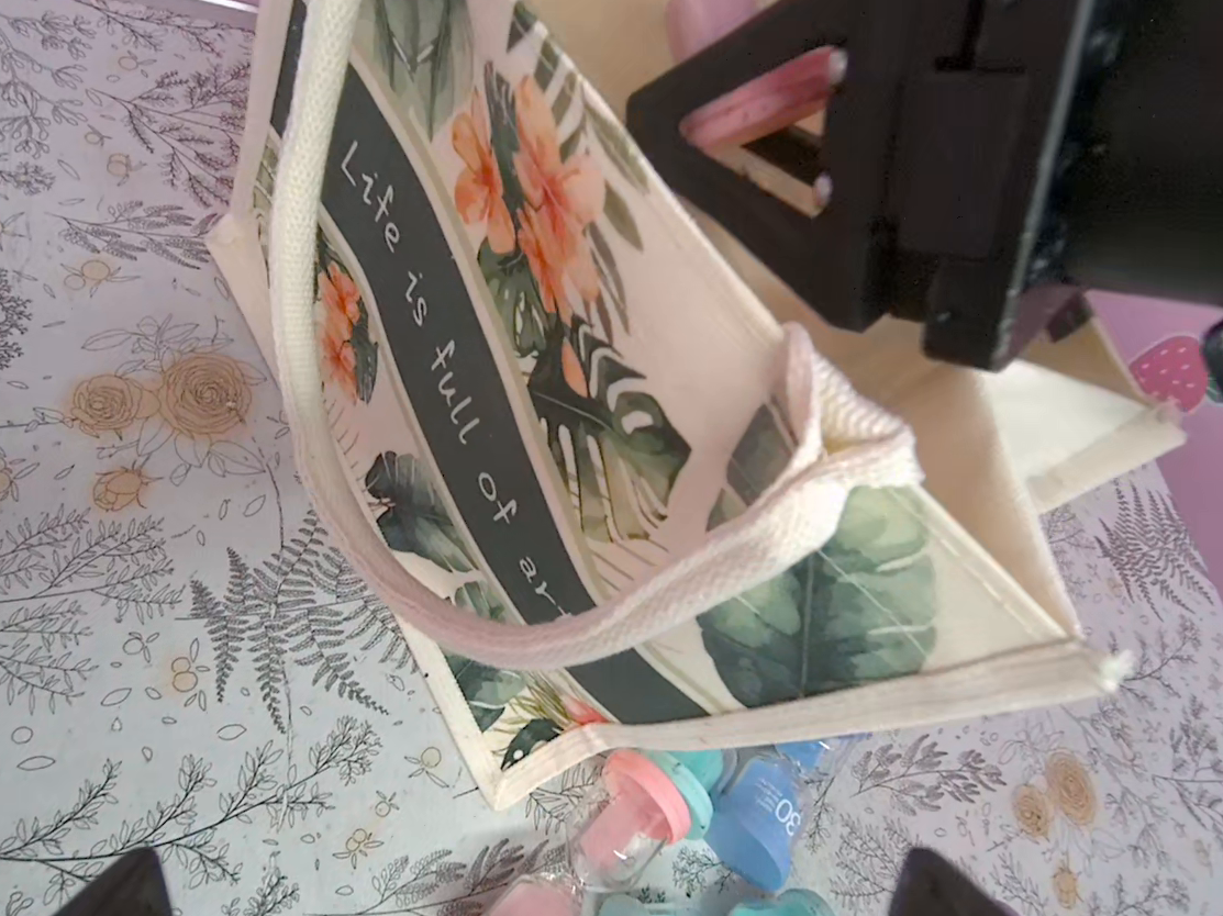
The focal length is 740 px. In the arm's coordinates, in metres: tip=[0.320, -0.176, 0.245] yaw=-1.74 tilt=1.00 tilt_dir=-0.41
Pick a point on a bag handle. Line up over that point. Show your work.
Bag handle: pixel (855, 449)
Where the gripper would land: (332, 874)
Offset right in the picture: about 0.045 m
Offset up in the picture: about 0.055 m
Picture right, in the arm's axes = (cos(yaw), sin(yaw)) = (cos(-1.74), sin(-1.74)) = (-0.168, -0.986)
Picture up, in the arm's axes = (-sin(yaw), cos(yaw)) = (0.986, -0.168)
Move = offset right * picture right + offset up * picture up = 0.045 * (-0.168, -0.986) + 0.055 * (0.986, -0.168) = (0.047, -0.054) m
New position = tip + move = (0.320, -0.176) + (0.047, -0.054) = (0.367, -0.230) m
Length of the move = sqrt(0.047^2 + (-0.054)^2) = 0.072 m
Lined up before the move (within 0.02 m)? 0.072 >= 0.02, so no
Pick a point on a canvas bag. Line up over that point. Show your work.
Canvas bag: pixel (753, 578)
Where the gripper would land: (332, 874)
Offset right in the picture: about 0.041 m
Offset up in the picture: about 0.044 m
Picture right, in the arm's axes = (cos(yaw), sin(yaw)) = (cos(-1.74), sin(-1.74)) = (-0.168, -0.986)
Picture up, in the arm's axes = (-sin(yaw), cos(yaw)) = (0.986, -0.168)
Move = offset right * picture right + offset up * picture up = 0.041 * (-0.168, -0.986) + 0.044 * (0.986, -0.168) = (0.036, -0.048) m
New position = tip + move = (0.320, -0.176) + (0.036, -0.048) = (0.356, -0.224) m
Length of the move = sqrt(0.036^2 + (-0.048)^2) = 0.060 m
Lined up before the move (within 0.02 m)? 0.060 >= 0.02, so no
